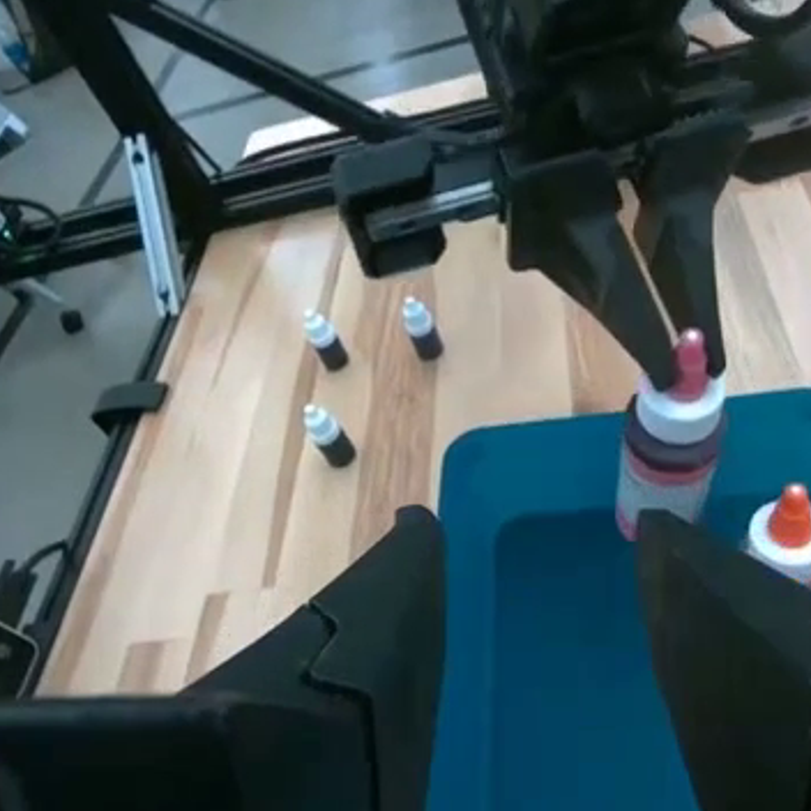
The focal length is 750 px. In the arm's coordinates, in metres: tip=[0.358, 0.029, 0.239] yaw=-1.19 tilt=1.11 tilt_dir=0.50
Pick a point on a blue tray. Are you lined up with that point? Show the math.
Blue tray: at (556, 747)
Spot straight below the gripper: below the picture
Offset right in the picture: about -0.033 m
Offset up in the picture: about 0.052 m
Picture right, in the arm's axes = (cos(yaw), sin(yaw)) = (cos(-1.19), sin(-1.19)) = (0.372, -0.928)
Picture up, in the arm's axes = (-sin(yaw), cos(yaw)) = (0.928, 0.372)
Move = offset right * picture right + offset up * picture up = -0.033 * (0.372, -0.928) + 0.052 * (0.928, 0.372) = (0.036, 0.050) m
New position = tip + move = (0.358, 0.029) + (0.036, 0.050) = (0.394, 0.079) m
Distance to move = sqrt(0.036^2 + 0.050^2) = 0.062 m
Lined up (within 0.02 m)? 0.062 >= 0.02, so no
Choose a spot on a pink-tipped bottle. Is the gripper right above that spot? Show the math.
Pink-tipped bottle: at (676, 418)
Spot straight below the gripper: below the picture
Offset right in the picture: about 0.033 m
Offset up in the picture: about 0.096 m
Picture right, in the arm's axes = (cos(yaw), sin(yaw)) = (cos(-1.19), sin(-1.19)) = (0.372, -0.928)
Picture up, in the arm's axes = (-sin(yaw), cos(yaw)) = (0.928, 0.372)
Move = offset right * picture right + offset up * picture up = 0.033 * (0.372, -0.928) + 0.096 * (0.928, 0.372) = (0.101, 0.005) m
New position = tip + move = (0.358, 0.029) + (0.101, 0.005) = (0.459, 0.034) m
Distance to move = sqrt(0.101^2 + 0.005^2) = 0.101 m
Lined up (within 0.02 m)? 0.101 >= 0.02, so no
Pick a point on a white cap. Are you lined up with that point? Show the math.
White cap: at (321, 427)
Spot straight below the gripper: below the picture
Offset right in the picture: about -0.154 m
Offset up in the picture: about 0.233 m
Picture right, in the arm's axes = (cos(yaw), sin(yaw)) = (cos(-1.19), sin(-1.19)) = (0.372, -0.928)
Picture up, in the arm's axes = (-sin(yaw), cos(yaw)) = (0.928, 0.372)
Move = offset right * picture right + offset up * picture up = -0.154 * (0.372, -0.928) + 0.233 * (0.928, 0.372) = (0.159, 0.230) m
New position = tip + move = (0.358, 0.029) + (0.159, 0.230) = (0.517, 0.259) m
Distance to move = sqrt(0.159^2 + 0.230^2) = 0.280 m
Lined up (within 0.02 m)? 0.280 >= 0.02, so no
